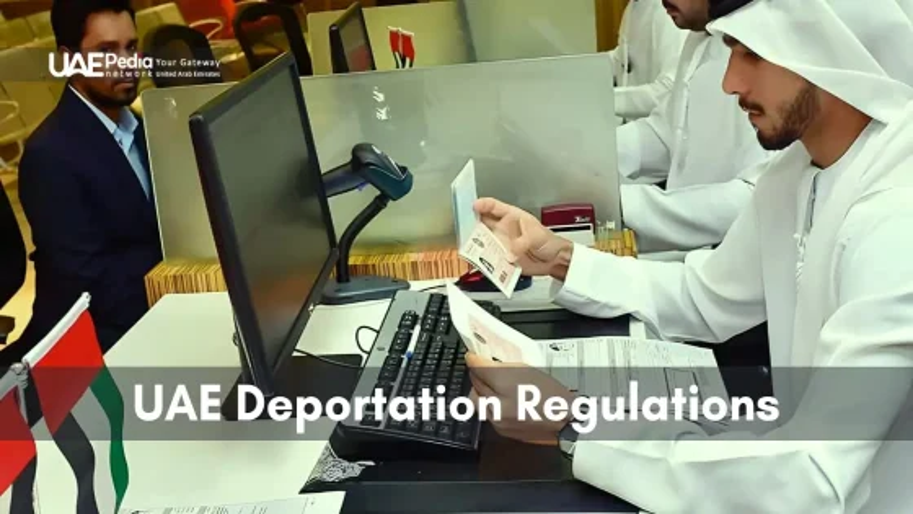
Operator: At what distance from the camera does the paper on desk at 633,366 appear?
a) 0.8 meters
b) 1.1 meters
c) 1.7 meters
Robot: c)
